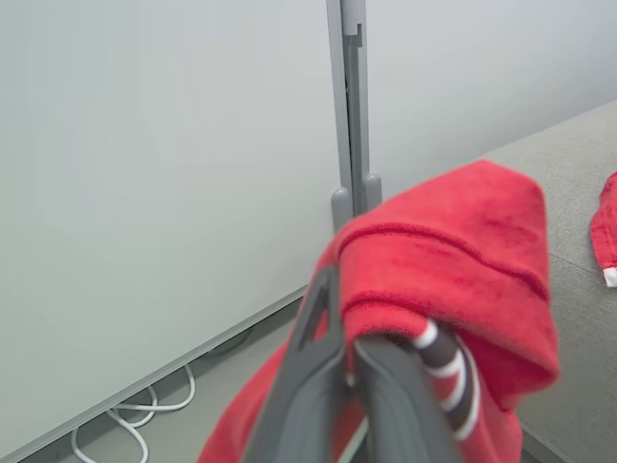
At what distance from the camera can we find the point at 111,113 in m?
0.569

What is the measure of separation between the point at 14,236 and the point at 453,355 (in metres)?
0.591

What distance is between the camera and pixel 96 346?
662 mm

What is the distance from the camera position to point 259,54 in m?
0.651

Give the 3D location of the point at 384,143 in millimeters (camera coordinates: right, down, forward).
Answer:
(144, -165, 861)

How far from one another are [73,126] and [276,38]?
285mm

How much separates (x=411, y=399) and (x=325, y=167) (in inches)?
29.16

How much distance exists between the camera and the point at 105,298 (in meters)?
0.645

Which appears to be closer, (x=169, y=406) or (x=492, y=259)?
(x=492, y=259)

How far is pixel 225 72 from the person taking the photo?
63.3 cm

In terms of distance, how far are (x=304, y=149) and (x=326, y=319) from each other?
2.239 ft

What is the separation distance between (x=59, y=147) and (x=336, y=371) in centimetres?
56.5

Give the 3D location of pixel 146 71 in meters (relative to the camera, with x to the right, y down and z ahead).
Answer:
(-0.189, -0.189, 0.575)

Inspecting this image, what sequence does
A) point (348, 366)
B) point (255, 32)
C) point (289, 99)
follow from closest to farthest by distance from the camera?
point (348, 366)
point (255, 32)
point (289, 99)

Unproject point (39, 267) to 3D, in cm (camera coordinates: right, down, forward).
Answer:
(-31.8, 4.4, 58.2)

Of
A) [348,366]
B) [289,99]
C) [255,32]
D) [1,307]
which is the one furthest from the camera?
[289,99]

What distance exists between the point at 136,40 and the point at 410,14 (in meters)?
0.452

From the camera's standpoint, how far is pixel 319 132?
0.761 meters

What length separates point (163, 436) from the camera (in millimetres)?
720

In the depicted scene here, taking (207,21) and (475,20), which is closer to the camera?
(207,21)

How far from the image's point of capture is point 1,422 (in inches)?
24.40

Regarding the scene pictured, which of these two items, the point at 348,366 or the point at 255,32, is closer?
the point at 348,366

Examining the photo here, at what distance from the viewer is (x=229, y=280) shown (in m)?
0.758
